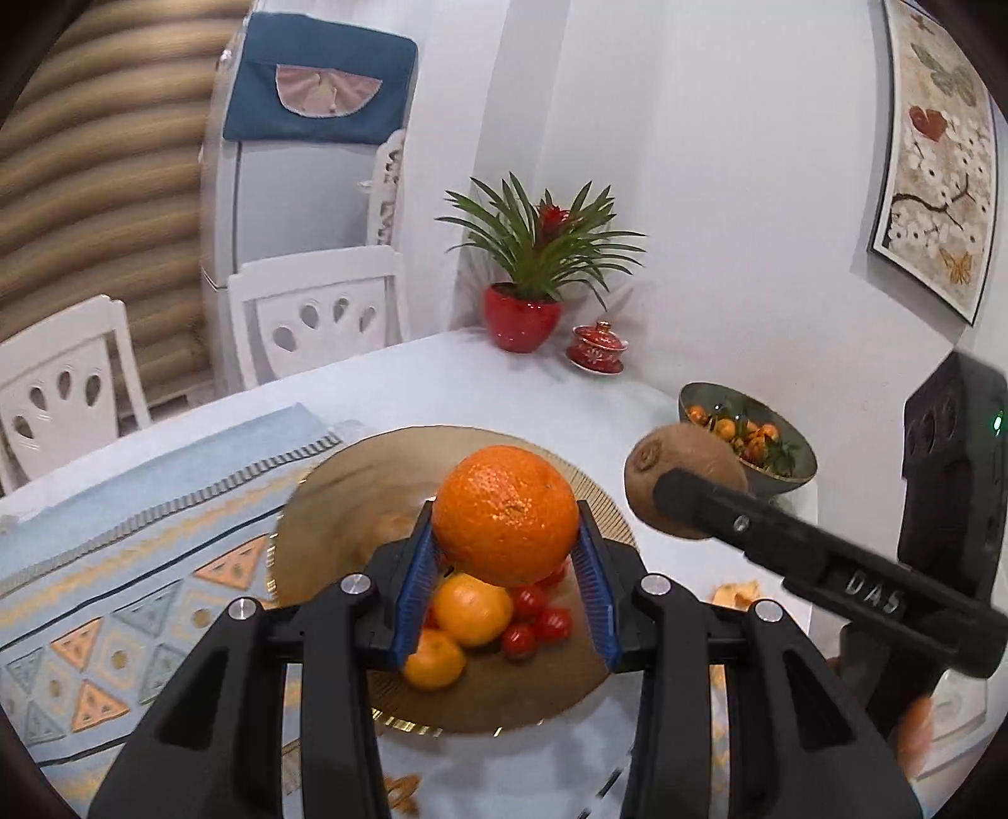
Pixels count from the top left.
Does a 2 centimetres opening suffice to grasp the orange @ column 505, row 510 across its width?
No
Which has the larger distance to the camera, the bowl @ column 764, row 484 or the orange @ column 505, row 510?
The bowl
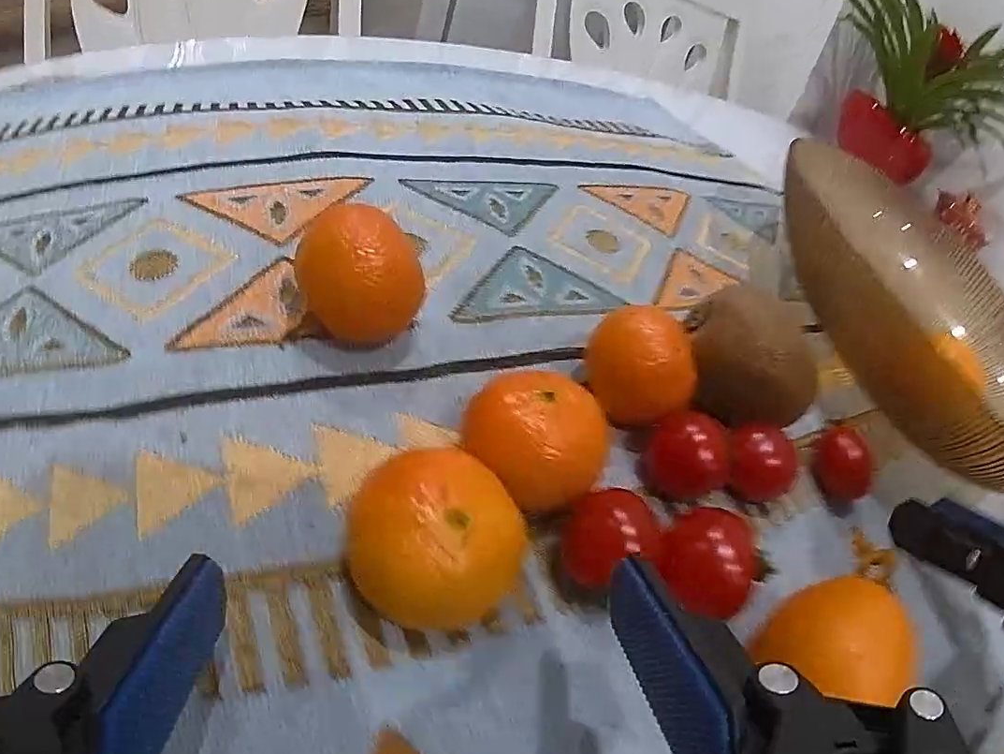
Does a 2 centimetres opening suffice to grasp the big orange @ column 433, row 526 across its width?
No
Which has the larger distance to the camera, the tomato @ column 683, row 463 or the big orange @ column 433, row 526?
The tomato
